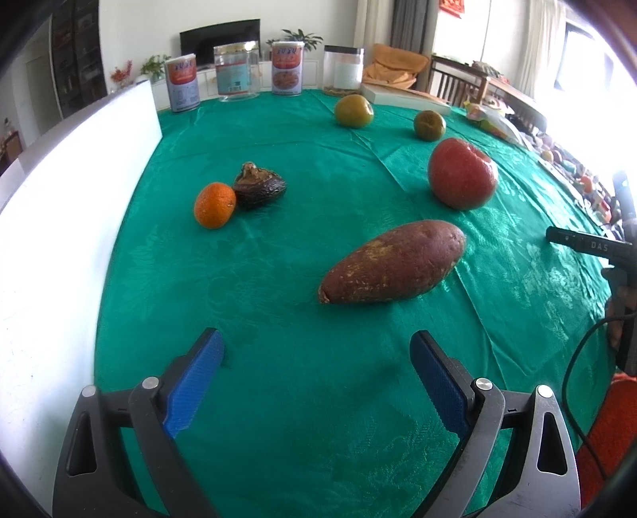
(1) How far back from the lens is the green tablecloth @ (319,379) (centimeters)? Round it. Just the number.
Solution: 11
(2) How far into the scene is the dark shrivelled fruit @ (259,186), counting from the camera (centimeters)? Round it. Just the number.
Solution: 16
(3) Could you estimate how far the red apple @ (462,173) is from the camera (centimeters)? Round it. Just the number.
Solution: 16
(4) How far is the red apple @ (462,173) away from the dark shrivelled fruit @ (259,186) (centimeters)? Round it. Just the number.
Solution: 16
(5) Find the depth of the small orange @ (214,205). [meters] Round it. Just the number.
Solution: 0.15
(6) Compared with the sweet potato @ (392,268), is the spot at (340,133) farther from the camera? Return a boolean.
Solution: True
